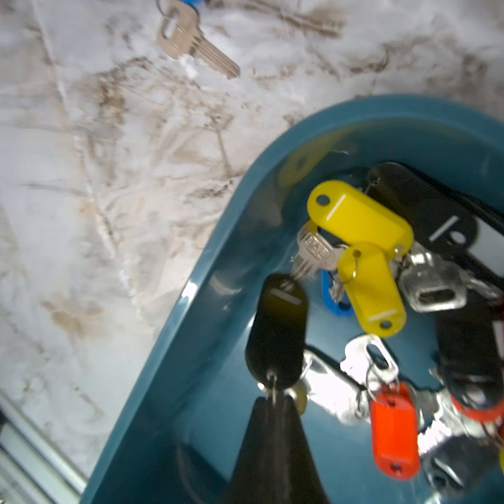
1. Put a dot at the midpoint of the black-tagged key near column 459, row 229 and the yellow tag near column 341, row 208: is the black-tagged key near column 459, row 229 to the dot's left or right?
(1) right
(2) left
1
2. To shove the red-tagged key near column 395, row 417 toward the middle of the image, which side of it do you press on, right or left?
(1) right
(2) left
1
3. If this image were mirrored left-to-right, would the black-tagged key near column 459, row 229 then be to the right or left of the yellow tag near column 341, row 208?
(1) left
(2) right
1
